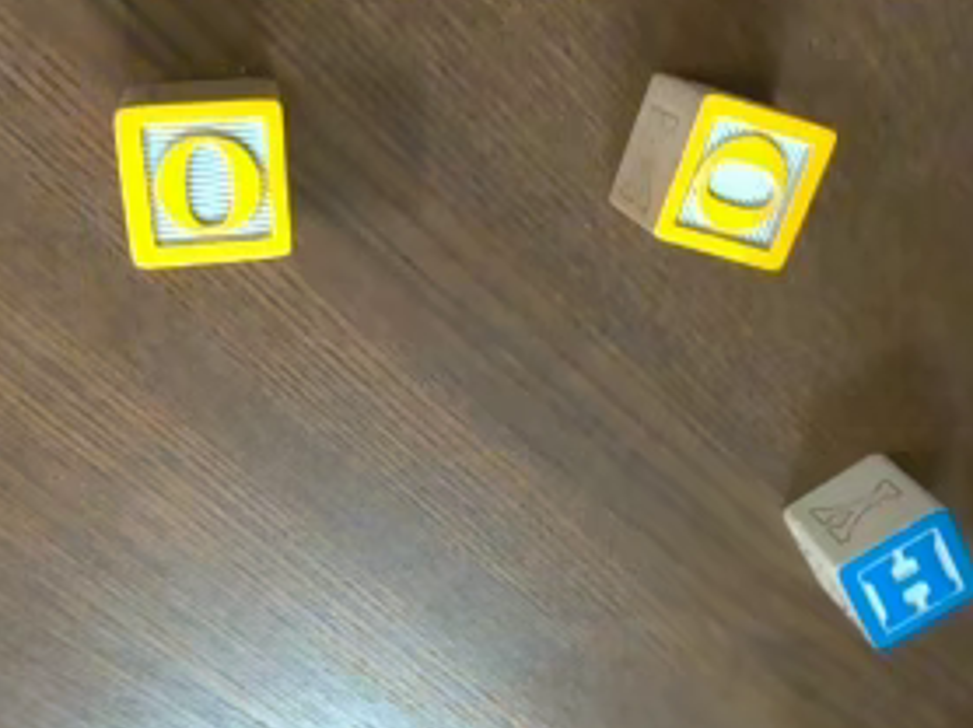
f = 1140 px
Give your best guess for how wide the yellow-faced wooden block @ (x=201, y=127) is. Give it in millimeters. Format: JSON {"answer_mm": 30}
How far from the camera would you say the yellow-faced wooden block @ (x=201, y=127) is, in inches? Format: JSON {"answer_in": 8.1}
